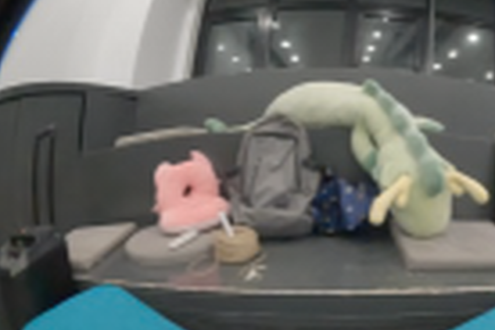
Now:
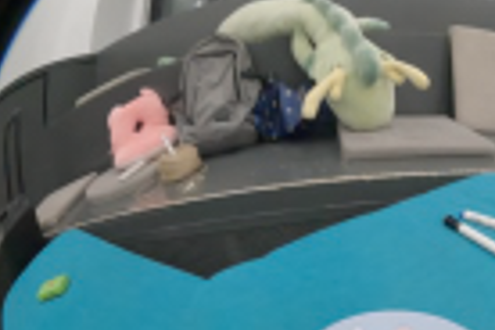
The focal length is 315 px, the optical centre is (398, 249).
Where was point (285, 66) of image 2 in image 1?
[342, 158]
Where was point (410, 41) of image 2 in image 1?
[461, 145]
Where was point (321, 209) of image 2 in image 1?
[388, 317]
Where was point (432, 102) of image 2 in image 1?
[480, 208]
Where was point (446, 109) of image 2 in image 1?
[491, 214]
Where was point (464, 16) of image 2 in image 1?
out of view
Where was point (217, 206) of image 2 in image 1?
[286, 302]
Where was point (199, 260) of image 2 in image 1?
out of view
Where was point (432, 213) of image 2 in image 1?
out of view
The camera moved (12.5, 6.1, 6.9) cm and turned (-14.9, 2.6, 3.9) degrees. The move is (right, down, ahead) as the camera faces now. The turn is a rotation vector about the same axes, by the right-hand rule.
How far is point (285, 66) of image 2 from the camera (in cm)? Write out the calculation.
Match in image 1: (342, 158)
Lens distortion: too large to triangulate
Depth ≈ 97.0 cm
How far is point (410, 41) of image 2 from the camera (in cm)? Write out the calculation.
Match in image 1: (461, 145)
Lens distortion: too large to triangulate
Depth ≈ 104.8 cm
